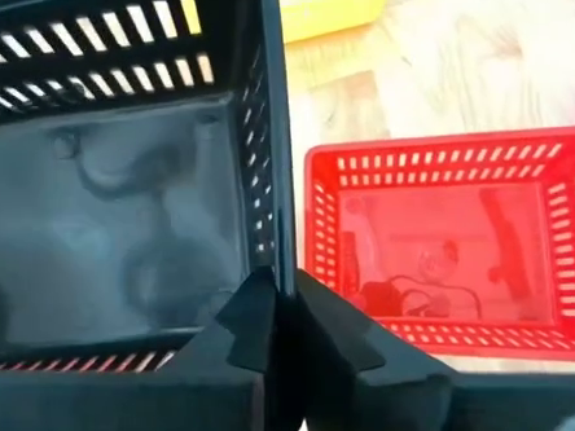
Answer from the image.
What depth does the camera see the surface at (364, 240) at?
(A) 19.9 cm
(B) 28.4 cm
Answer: B
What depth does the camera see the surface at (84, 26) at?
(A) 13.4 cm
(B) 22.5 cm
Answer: A
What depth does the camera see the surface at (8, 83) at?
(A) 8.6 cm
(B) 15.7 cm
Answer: B
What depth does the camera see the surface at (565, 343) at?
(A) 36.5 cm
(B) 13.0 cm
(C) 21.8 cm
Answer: C
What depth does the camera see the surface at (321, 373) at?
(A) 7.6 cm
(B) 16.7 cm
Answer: A
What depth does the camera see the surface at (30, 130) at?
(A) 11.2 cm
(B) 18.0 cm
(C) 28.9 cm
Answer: B
